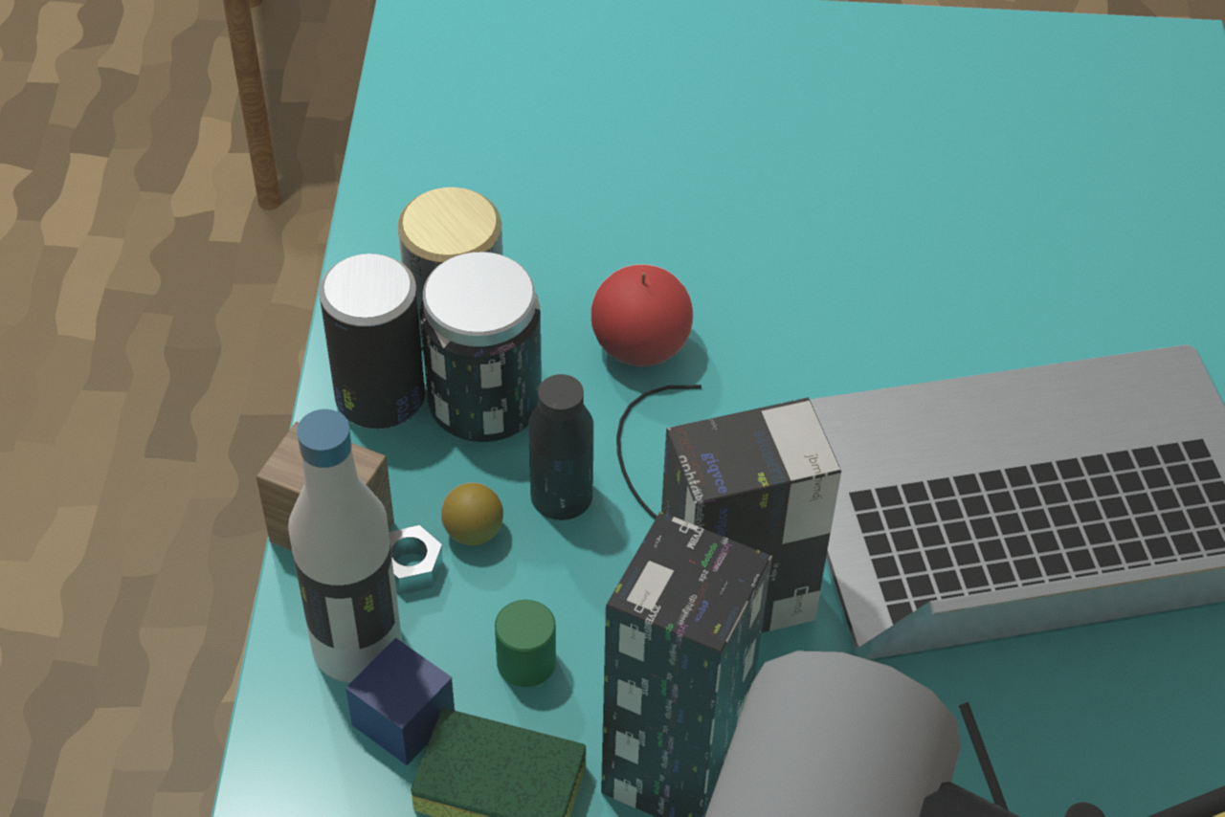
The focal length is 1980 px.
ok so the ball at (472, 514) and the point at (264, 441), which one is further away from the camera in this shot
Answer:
The point at (264, 441).
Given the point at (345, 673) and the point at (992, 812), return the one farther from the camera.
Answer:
The point at (345, 673).
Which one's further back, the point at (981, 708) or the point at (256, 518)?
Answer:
The point at (256, 518).
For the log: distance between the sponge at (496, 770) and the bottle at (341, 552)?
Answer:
0.17 m.
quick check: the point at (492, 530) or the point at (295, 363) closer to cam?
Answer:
The point at (492, 530).
